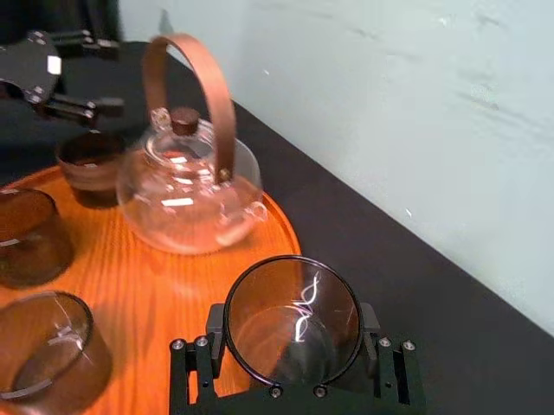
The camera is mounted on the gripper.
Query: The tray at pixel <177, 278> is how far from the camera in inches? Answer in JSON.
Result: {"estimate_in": 12.5}
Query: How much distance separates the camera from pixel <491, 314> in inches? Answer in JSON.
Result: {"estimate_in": 12.9}
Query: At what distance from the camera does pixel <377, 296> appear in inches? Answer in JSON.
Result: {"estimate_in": 13.0}
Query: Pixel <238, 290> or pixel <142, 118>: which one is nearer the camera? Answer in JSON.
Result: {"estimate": "pixel <238, 290>"}
